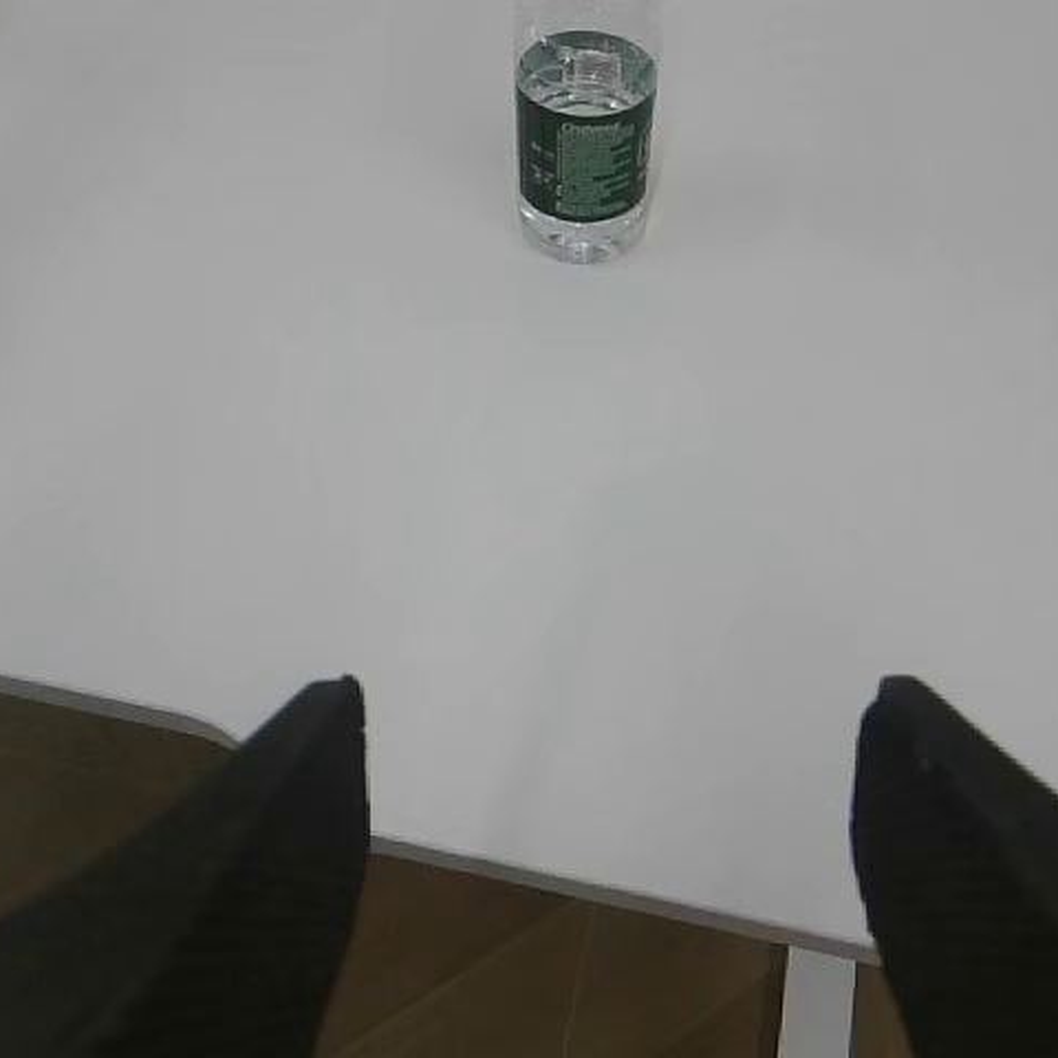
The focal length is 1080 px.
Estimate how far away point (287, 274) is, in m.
0.478
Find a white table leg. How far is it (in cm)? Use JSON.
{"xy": [814, 1003], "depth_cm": 85.7}
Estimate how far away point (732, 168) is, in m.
0.544
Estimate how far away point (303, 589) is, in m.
0.385
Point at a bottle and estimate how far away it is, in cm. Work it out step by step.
Position in the image: (585, 144)
Edges: (516, 132), (653, 132)
Size in the image = 653 − 516 = 137 px
Physical size ≈ 5.7 cm
Depth = focal length × physical size ÷ size in the image = 1080 × 5.7 ÷ 137 = 44.9 cm
